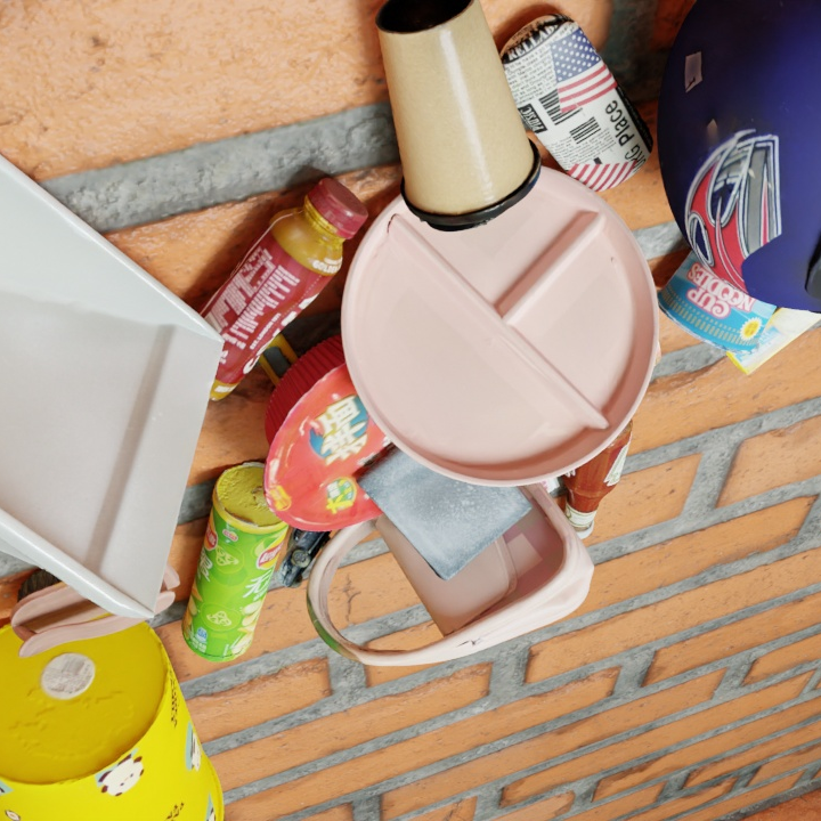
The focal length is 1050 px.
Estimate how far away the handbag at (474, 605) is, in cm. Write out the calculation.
Edges: (308, 613), (588, 553)
Physical span ~ 25.0 cm
Apparent span = sqrt((588 - 308)**2 + (613 - 553)**2) = 286 px
Depth = focal length * physical span / apparent span = 1050 * 25.0 / 286 = 91.8 cm
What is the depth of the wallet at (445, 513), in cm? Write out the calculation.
Edges: (390, 449), (482, 551)
Physical span ~ 11.1 cm
Apparent span = sqrt((482 - 390)**2 + (551 - 449)**2) = 137 px
Depth = focal length * physical span / apparent span = 1050 * 11.1 / 137 = 85.1 cm
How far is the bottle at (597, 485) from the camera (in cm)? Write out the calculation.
Edges: (632, 419), (574, 529)
Physical span ~ 12.6 cm
Apparent span = sqrt((632 - 574)**2 + (529 - 419)**2) = 124 px
Depth = focal length * physical span / apparent span = 1050 * 12.6 / 124 = 106.7 cm
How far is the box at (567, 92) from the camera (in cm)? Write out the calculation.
Edges: (521, 28), (623, 182)
Physical span ~ 12.6 cm
Apparent span = sqrt((623 - 521)**2 + (182 - 28)**2) = 185 px
Depth = focal length * physical span / apparent span = 1050 * 12.6 / 185 = 71.5 cm
